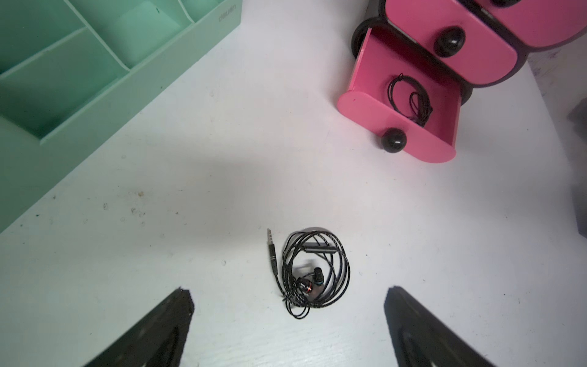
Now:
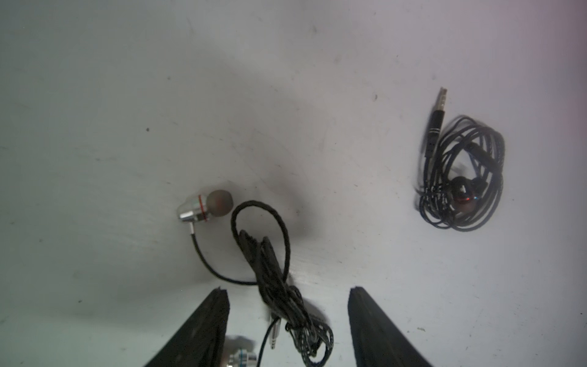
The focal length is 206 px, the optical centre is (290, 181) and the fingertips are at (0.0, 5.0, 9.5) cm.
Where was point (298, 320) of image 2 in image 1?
out of view
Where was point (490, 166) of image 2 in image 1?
[332, 251]
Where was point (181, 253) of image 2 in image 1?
out of view
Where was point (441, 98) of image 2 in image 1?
[269, 236]
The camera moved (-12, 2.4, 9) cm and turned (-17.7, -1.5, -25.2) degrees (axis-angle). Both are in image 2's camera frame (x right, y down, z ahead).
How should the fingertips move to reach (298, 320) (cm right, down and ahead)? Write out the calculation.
Match in image 1: out of view, so can't triangulate
Estimated depth ~ 11.2 cm
Right of the camera ~ 0.5 cm
Down from the camera ~ 7.1 cm
From the fingertips = (right, down, depth) - fingertips = (0.5, 7.1, 11.2) - (0.0, 5.0, 9.5) = (0.5, 2.1, 1.7) cm
Between the fingers? no
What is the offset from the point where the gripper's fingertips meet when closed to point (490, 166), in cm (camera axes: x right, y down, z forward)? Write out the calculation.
Match in image 1: (332, 251)
Lens distortion: small
With the camera's turn undone = (332, 251) rotated by (17.7, 1.5, 25.2) degrees = (316, 198)
Parallax in x = 316 - 490 = -174 px
Pixels from centre = 316 - 290 = 26 px
Depth = (focal length * move right - pixels from centre * move ahead) / parallax = (206 * (-12) - 26 * 9) / (-174) = (-2472 - 234) / (-174) = -2706 / (-174) = 15.6 cm
Right of the camera = (x - centre x) * depth / focal length = (490 - 290) * 15.6 / 206 = 15.1 cm
Down from the camera = (y - centre y) * depth / focal length = (166 - 181) * 15.6 / 206 = -1.1 cm
From the fingertips = (right, down, depth) - fingertips = (15.1, -1.1, 15.6) - (0.0, 5.0, 9.5) = (15.1, -6.1, 6.1) cm
Between the fingers? no
